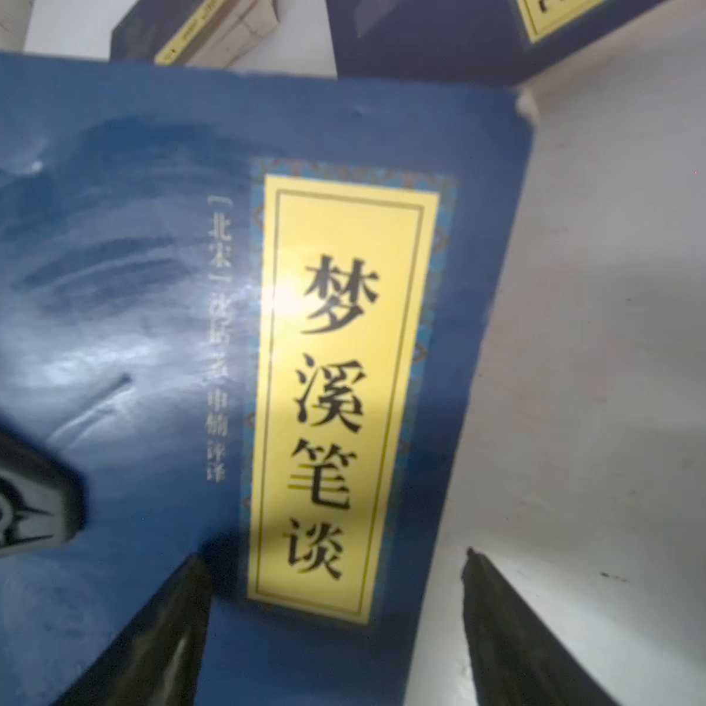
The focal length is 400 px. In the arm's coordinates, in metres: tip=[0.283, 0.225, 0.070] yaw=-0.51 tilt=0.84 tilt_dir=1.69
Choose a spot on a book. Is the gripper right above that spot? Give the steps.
Book: at (192, 263)
Going straight down, the gripper lands at: (326, 576)
Offset right in the image ≈ -0.006 m
Offset up in the image ≈ 0.061 m
Image right, in the arm's axes = (cos(yaw), sin(yaw)) = (cos(-0.51), sin(-0.51)) = (0.873, -0.488)
Image up, in the arm's axes = (-sin(yaw), cos(yaw)) = (0.488, 0.873)
Move = offset right × image right + offset up × image up = -0.006 × (0.873, -0.488) + 0.061 × (0.488, 0.873) = (0.025, 0.056) m
Goal = tip + move = (0.283, 0.225) + (0.025, 0.056) = (0.308, 0.281) m
Length of the move = √(0.025² + 0.056²) = 0.061 m
Lined up (within 0.02 m)? 0.061 ≥ 0.02, so no
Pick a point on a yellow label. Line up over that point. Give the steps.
Yellow label: at (349, 236)
Going straight down, the gripper lands at: (326, 576)
Offset right in the image ≈ 0.024 m
Offset up in the image ≈ 0.064 m
Image right, in the arm's axes = (cos(yaw), sin(yaw)) = (cos(-0.51), sin(-0.51)) = (0.873, -0.488)
Image up, in the arm's axes = (-sin(yaw), cos(yaw)) = (0.488, 0.873)
Move = offset right × image right + offset up × image up = 0.024 × (0.873, -0.488) + 0.064 × (0.488, 0.873) = (0.052, 0.044) m
Goal = tip + move = (0.283, 0.225) + (0.052, 0.044) = (0.335, 0.269) m
Length of the move = √(0.052² + 0.044²) = 0.068 m
Already lined up (within 0.02 m)? 0.068 ≥ 0.02, so no
